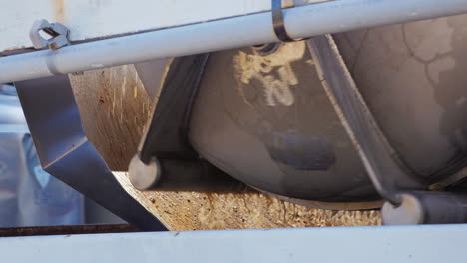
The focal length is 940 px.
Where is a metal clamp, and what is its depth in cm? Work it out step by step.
Position in the image: (51, 32)
Edge pixels: (29, 32), (67, 37)
Span in the image = √((67 − 29)² + (37 − 32)²) = 38 px
Actual span ≈ 6.0 cm
Depth = focal length × actual span / span in the image = 940 × 6.0 / 38 = 148.4 cm
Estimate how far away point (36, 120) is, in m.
1.77
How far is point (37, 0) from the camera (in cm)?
151.5
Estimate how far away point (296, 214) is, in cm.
191.9
